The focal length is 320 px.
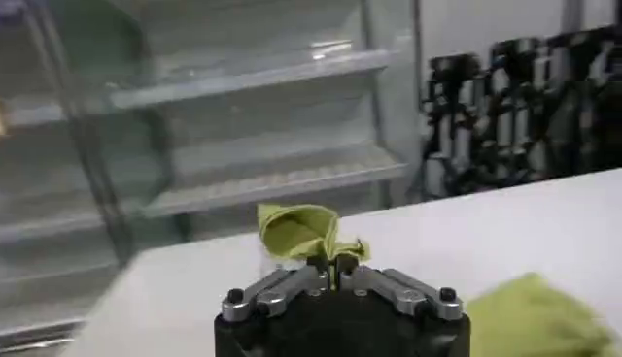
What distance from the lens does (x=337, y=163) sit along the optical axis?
1233 millimetres

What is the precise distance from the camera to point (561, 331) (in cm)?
31.8

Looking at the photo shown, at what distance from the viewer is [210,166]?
4.616ft

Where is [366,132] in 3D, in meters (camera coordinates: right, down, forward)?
(0.243, -0.222, 1.420)

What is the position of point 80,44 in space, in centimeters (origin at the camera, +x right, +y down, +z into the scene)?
(-65.2, -39.0, 89.5)

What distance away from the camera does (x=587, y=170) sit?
1.214 meters

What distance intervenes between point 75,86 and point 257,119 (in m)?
0.653

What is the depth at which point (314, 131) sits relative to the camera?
140.6 cm

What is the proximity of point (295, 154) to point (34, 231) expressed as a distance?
954mm

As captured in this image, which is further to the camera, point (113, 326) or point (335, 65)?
point (335, 65)

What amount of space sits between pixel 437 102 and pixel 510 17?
28.82 inches

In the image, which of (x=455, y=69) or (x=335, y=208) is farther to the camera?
(x=335, y=208)

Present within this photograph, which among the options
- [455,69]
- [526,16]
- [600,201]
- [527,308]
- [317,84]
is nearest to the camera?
[527,308]

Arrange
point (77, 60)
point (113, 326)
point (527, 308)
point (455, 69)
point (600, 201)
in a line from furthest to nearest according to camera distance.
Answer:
point (455, 69) → point (77, 60) → point (600, 201) → point (113, 326) → point (527, 308)

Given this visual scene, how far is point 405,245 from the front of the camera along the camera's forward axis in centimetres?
51.3

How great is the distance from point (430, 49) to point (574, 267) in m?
1.375

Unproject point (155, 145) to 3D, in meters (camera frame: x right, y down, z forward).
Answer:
(-0.635, -0.153, 1.301)

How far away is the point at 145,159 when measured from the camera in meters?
1.190

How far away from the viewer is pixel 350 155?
4.206ft

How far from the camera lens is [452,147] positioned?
118.8 cm

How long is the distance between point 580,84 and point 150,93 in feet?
5.095

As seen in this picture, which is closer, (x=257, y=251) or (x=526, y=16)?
(x=257, y=251)

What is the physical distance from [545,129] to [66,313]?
208.6 centimetres
